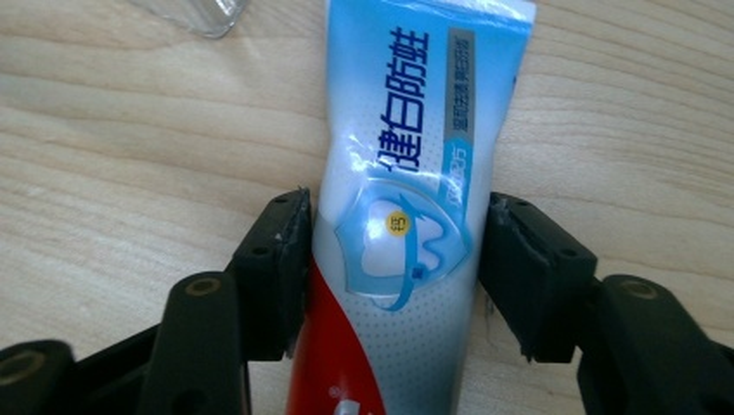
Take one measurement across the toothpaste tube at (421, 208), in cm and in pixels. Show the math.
True size: about 3.6 cm
Endpoints: (321, 198), (483, 215)
Size in the image = sqrt((483 - 321)^2 + (215 - 198)^2) = 163 px
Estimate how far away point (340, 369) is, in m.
0.07
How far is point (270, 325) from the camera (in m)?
0.07
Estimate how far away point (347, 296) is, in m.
0.07
